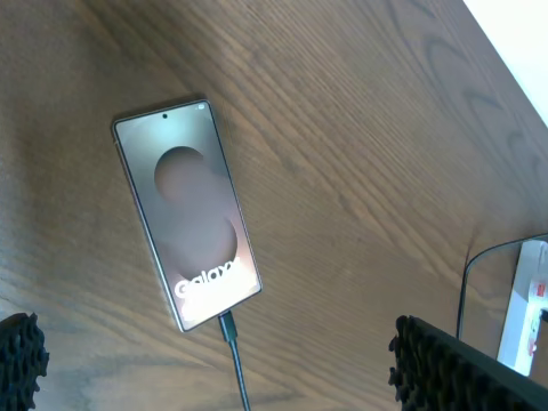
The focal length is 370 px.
Is the phone seen at (167, 138) to the gripper's left or to its right? Format: JSON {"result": "left"}
How far is it, along the gripper's heading, from the fingertips to the phone seen at (167, 138) in cm? Format: JSON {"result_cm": 19.0}
